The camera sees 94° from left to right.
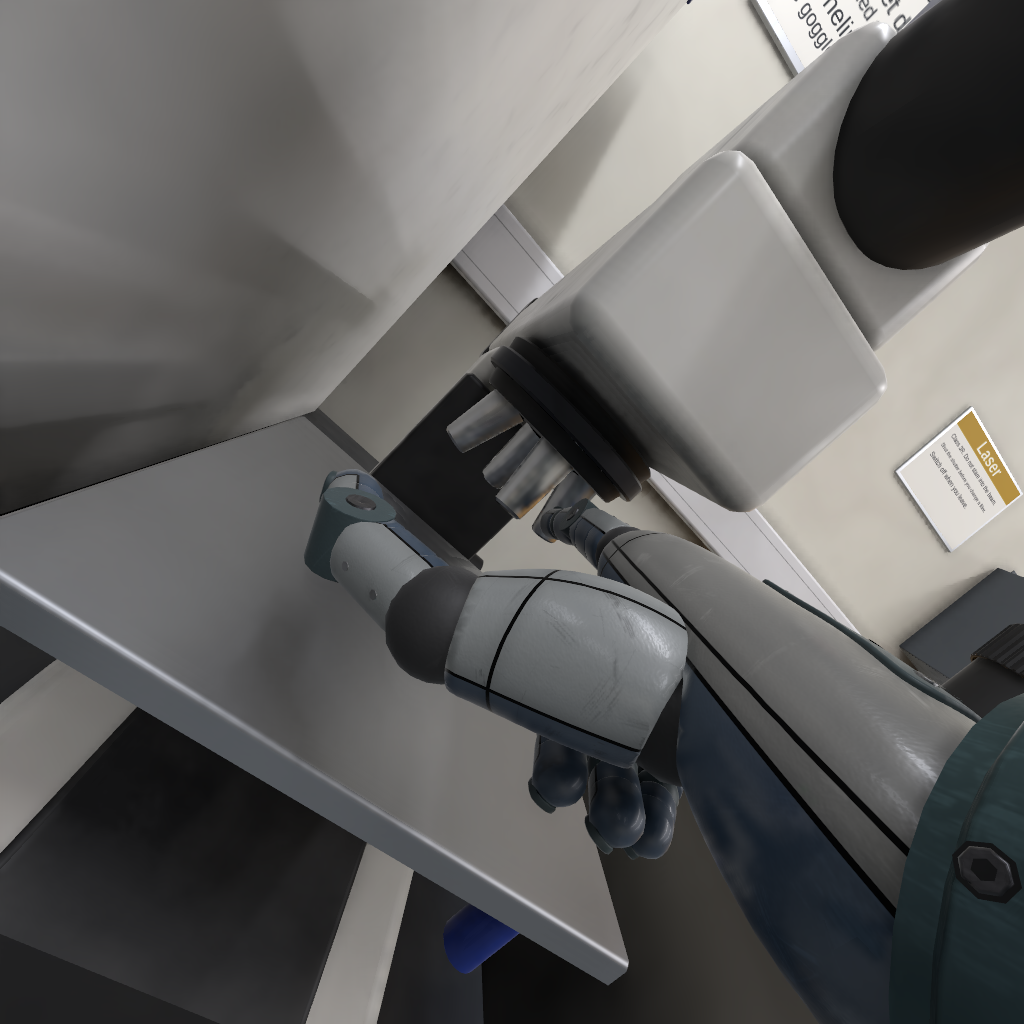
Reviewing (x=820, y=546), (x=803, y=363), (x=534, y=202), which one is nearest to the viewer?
(x=803, y=363)

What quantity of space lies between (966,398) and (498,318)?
3.732ft

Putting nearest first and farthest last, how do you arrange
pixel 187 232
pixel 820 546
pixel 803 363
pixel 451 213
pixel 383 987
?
pixel 803 363
pixel 383 987
pixel 187 232
pixel 451 213
pixel 820 546

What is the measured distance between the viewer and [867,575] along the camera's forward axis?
1.261 m

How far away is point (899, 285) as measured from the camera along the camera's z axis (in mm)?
162

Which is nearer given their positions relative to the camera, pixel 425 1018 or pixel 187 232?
pixel 187 232

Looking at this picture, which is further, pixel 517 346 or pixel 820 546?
pixel 820 546

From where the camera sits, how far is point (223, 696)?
0.376 feet

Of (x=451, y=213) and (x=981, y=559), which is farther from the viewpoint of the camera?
(x=981, y=559)

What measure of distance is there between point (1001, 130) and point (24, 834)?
0.342m

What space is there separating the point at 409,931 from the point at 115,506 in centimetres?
30.2

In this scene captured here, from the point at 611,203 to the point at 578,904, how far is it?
3.565 ft

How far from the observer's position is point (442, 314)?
963 millimetres

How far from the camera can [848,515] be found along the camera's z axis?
1.201 meters

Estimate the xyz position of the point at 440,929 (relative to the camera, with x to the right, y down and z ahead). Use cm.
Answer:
(-4.6, 26.7, 30.3)

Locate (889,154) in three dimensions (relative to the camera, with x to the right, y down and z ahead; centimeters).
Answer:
(10.9, -10.3, 13.7)

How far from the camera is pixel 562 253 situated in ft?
3.126

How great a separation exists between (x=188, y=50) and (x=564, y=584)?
0.698 feet

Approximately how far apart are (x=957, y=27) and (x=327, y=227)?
0.337 metres

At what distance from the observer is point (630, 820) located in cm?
10.9

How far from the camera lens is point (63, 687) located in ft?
0.589

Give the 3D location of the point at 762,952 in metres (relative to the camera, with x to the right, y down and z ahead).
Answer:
(0.142, 0.250, 0.269)

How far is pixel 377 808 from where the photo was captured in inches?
4.94
